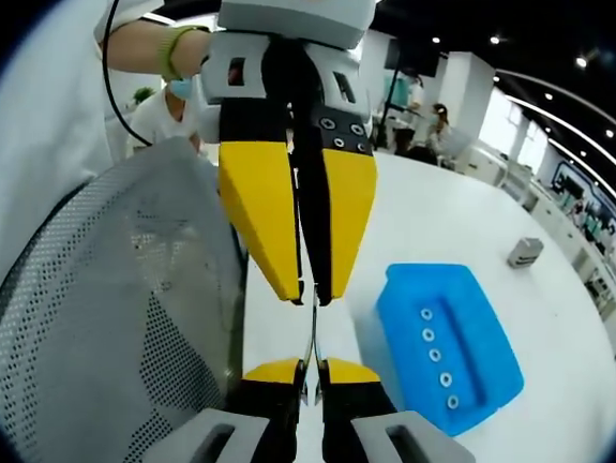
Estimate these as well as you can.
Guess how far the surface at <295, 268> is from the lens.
Around 62 mm.
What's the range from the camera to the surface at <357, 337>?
It's 198 mm away.
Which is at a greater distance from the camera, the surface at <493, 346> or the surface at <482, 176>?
It would be the surface at <482, 176>.
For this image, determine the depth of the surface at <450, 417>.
122 mm, roughly.
